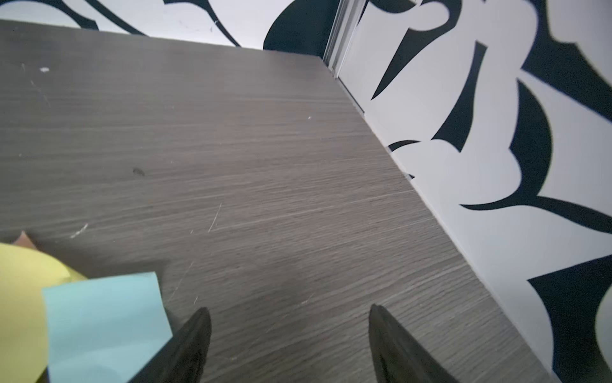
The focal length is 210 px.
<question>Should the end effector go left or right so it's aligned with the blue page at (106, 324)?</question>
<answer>My answer: left.</answer>
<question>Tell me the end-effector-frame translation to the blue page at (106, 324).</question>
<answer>It's 11.7 cm left, 3.9 cm down and 2.1 cm forward.</answer>
